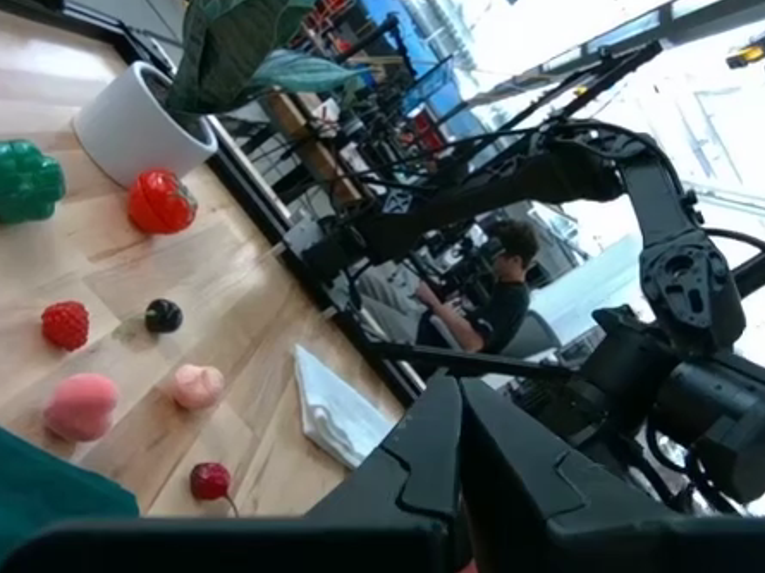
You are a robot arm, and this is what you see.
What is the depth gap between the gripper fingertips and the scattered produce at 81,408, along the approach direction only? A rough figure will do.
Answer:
It's 6 inches.
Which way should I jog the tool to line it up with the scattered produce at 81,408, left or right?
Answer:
I'd say left.
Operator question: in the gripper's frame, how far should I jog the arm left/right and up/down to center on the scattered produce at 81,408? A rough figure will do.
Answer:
Move 7 inches to the left and 3 inches down.
